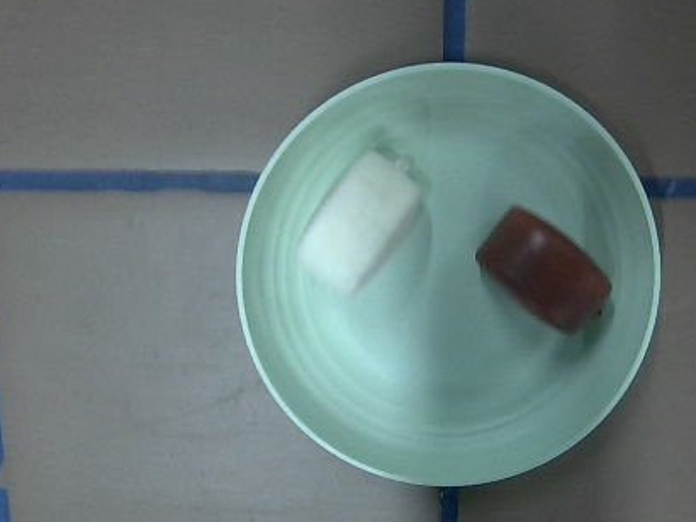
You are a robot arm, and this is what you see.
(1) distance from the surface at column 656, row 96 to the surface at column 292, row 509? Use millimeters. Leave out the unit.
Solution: 278
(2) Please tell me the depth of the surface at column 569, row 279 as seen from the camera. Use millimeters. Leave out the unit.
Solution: 343
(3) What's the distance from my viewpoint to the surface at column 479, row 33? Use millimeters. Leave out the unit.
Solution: 368
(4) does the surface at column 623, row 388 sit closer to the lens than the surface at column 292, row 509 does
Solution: yes
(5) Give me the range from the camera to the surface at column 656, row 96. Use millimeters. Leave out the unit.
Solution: 365
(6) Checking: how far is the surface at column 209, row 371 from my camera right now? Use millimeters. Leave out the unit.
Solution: 408
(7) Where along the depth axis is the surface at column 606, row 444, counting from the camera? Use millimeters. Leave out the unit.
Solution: 396
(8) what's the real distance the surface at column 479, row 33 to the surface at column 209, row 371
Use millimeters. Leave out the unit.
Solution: 212
